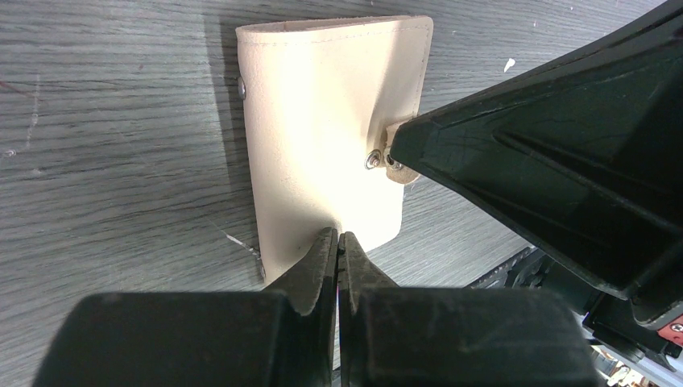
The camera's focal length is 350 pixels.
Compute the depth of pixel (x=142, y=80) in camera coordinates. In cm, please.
The depth is 9.1 cm.
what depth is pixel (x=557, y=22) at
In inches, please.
I'd say 8.5 in.
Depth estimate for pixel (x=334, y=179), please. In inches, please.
Estimated at 5.1 in.
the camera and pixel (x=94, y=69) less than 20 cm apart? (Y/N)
Y.
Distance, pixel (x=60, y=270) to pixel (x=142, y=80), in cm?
My estimate is 5.9 cm.
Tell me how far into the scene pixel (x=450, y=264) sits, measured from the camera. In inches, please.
That's 10.8 in.
